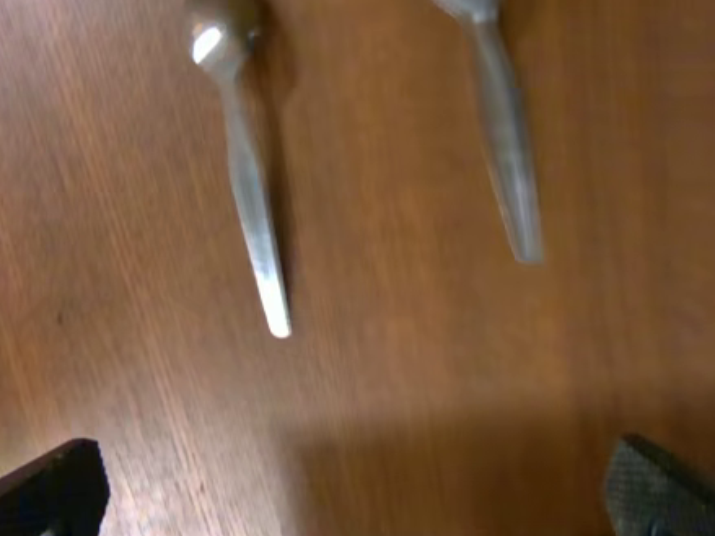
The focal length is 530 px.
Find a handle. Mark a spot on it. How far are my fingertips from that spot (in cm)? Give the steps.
Where the fingertips would meet: pixel (355, 465), depth ≈ 9.5 cm
Handle: pixel (245, 165), depth ≈ 19.9 cm
Forward = object depth − fingertip depth = 19.9 − 9.5 = 10.4 cm
Right of the fingertips ≈ -4.2 cm
Down from the fingertips ≈ -7.6 cm
Straight-line distance = √(forward² + right² + down²) = √(10.4² + (-4.2)² + (-7.6)²) = 13.5 cm
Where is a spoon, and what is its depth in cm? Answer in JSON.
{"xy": [222, 7], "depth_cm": 17.9}
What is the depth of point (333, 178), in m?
0.199
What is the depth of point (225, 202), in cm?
20.4
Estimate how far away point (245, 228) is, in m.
0.203
